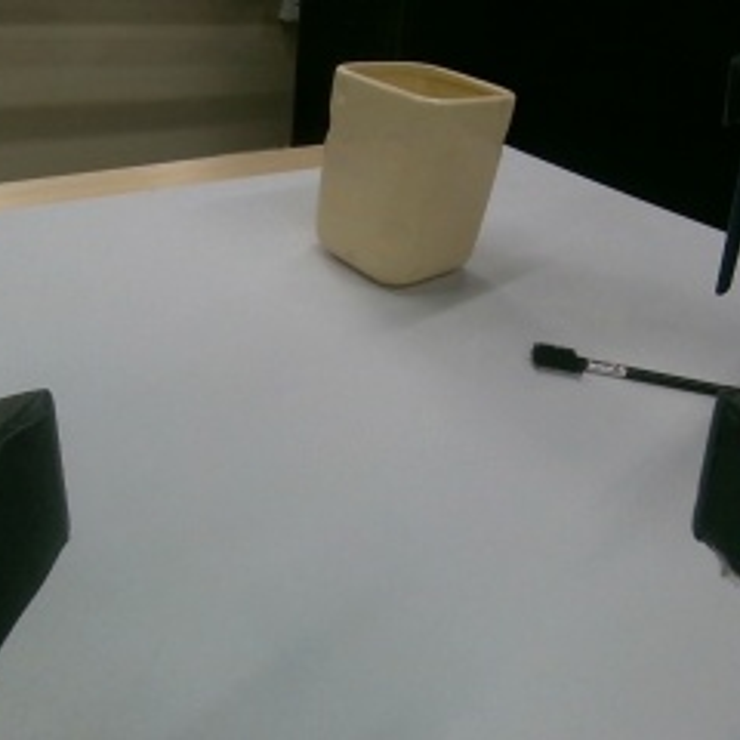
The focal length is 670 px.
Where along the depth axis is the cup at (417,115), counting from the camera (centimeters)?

33.8 cm or so.

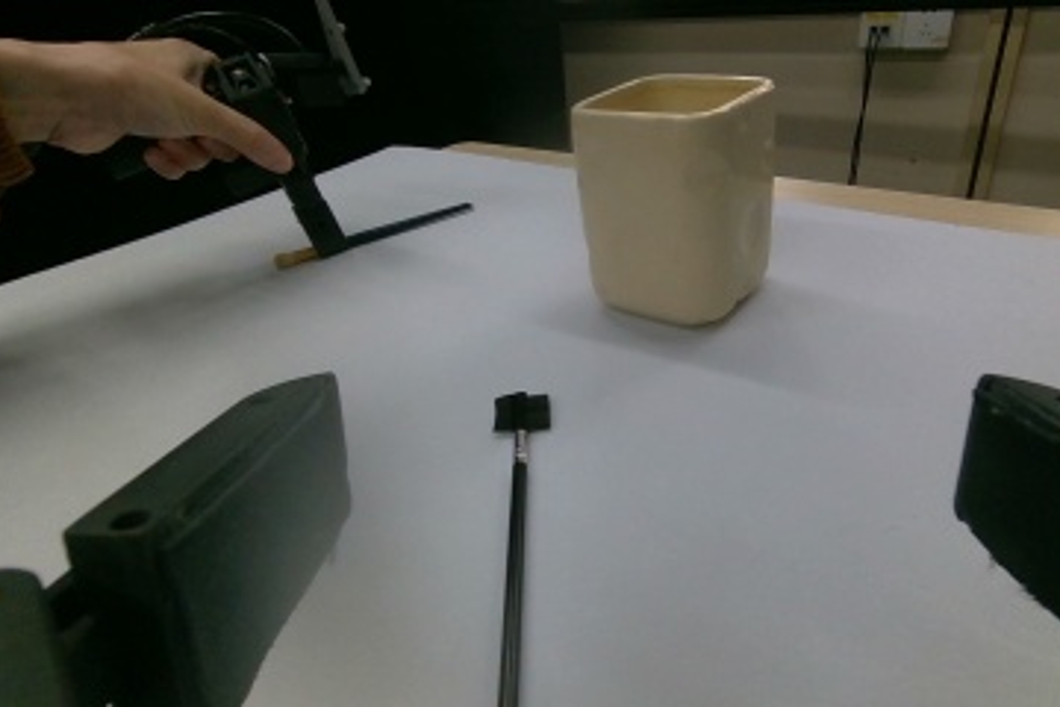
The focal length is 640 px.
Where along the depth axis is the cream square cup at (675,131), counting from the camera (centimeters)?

27.7 cm or so.

